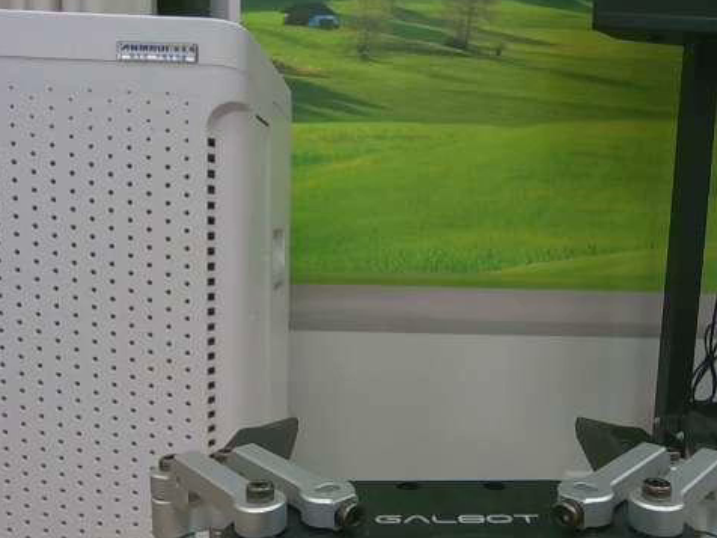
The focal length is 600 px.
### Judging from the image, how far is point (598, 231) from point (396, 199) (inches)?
Roughly 14.4 inches.

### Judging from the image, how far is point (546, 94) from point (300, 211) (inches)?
Roughly 18.7 inches.

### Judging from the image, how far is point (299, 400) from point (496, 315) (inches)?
Roughly 15.5 inches.

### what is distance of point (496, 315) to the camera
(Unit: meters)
The depth is 1.054 meters.

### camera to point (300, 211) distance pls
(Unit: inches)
41.9 inches from the camera.

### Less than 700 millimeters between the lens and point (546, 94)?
No

